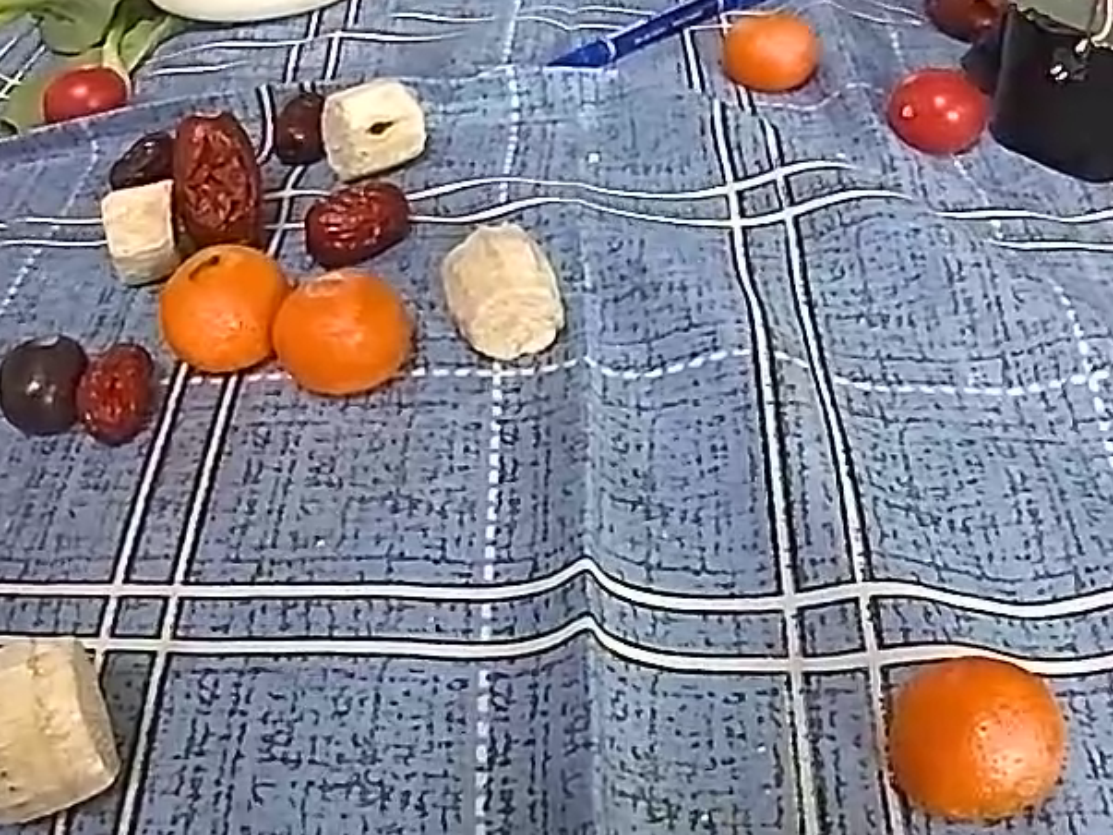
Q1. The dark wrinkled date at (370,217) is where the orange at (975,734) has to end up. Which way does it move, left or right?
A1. left

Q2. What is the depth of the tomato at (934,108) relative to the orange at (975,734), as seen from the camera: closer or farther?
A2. farther

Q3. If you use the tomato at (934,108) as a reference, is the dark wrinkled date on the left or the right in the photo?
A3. left

